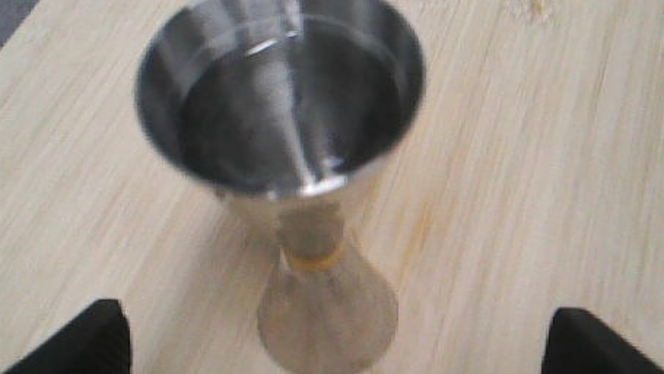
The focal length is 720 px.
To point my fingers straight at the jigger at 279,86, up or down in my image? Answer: up
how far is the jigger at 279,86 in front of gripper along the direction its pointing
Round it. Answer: roughly 5 centimetres
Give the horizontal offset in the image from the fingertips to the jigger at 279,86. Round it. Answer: 1 centimetre to the left
